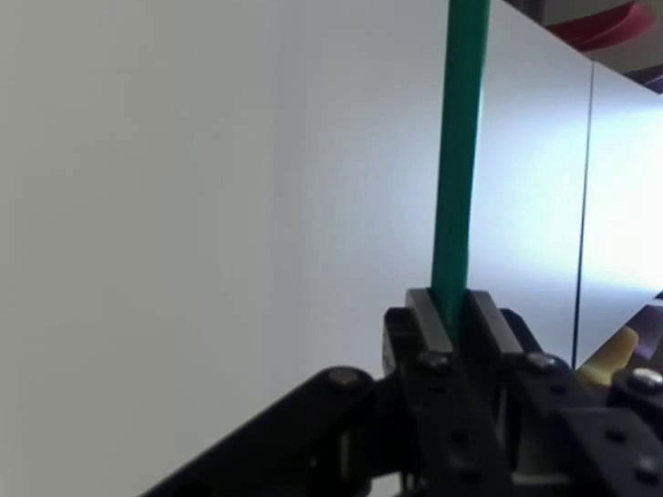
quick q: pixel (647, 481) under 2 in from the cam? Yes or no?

No

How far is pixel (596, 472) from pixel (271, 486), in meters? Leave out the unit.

0.047

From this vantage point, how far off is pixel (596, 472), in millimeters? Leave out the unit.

95

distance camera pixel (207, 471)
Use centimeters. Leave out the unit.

9.6

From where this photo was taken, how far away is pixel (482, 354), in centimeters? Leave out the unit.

14.7

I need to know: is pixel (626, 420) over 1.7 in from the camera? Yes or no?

Yes

